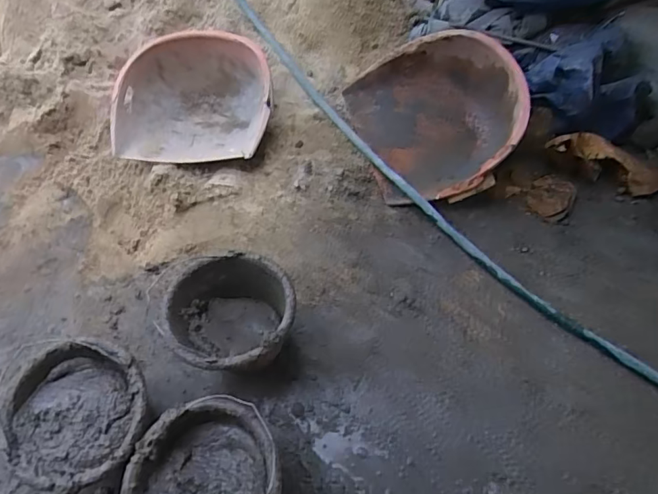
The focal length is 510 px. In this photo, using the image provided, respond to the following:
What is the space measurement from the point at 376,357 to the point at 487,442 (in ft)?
0.852

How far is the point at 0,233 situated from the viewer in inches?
53.63

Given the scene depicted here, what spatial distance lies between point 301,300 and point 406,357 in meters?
0.260

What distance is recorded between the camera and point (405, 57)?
52.81 inches

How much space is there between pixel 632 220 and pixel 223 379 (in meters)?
0.978

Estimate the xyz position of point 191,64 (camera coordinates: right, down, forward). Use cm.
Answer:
(-40.6, -53.6, 150.8)

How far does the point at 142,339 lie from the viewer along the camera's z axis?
3.646ft

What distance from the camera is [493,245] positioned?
3.909 ft

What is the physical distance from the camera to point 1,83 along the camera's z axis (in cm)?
177.4

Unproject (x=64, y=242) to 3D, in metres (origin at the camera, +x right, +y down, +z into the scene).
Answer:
(-0.690, -0.011, 1.335)

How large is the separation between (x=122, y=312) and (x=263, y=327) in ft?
1.143

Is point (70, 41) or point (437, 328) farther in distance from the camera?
point (70, 41)

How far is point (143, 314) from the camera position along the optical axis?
1.155 meters

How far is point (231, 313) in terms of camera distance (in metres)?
1.072

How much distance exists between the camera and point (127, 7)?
1929mm

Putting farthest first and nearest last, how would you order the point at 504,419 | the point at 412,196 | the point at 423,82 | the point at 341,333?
the point at 423,82, the point at 412,196, the point at 341,333, the point at 504,419

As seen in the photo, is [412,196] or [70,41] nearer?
[412,196]

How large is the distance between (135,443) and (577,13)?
57.62 inches

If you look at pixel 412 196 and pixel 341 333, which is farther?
pixel 412 196

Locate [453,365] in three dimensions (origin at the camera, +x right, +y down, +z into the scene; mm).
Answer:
(253, 241, 1045)

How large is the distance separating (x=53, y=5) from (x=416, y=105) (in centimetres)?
143.2

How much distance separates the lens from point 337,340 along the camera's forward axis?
1.081m

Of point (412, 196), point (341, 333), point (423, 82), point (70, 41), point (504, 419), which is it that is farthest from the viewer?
point (70, 41)
